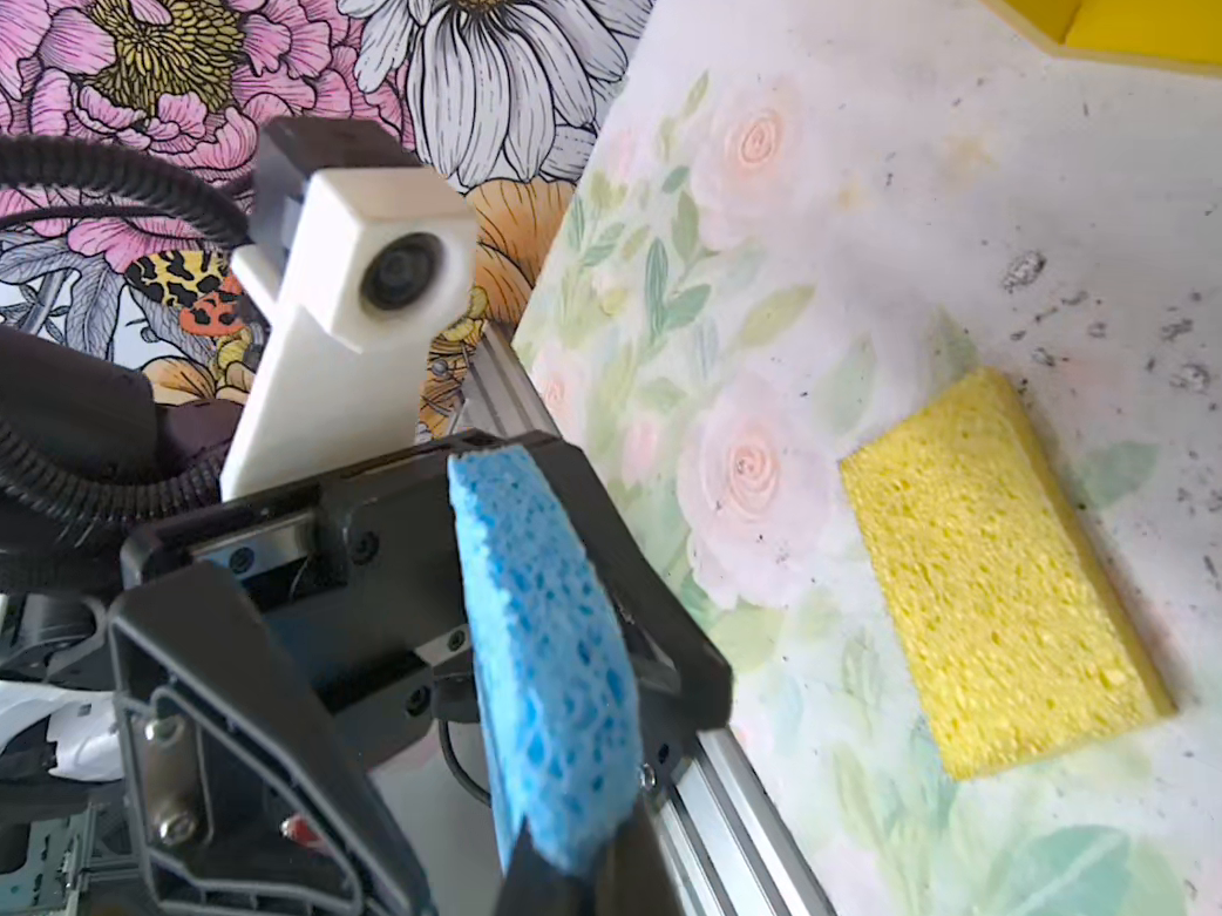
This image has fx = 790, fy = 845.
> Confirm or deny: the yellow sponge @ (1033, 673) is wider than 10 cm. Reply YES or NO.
NO
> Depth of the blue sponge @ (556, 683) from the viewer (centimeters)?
9.0 cm
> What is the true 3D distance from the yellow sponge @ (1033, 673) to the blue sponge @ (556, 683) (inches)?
9.7 in
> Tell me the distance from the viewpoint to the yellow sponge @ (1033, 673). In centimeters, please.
26.8 cm
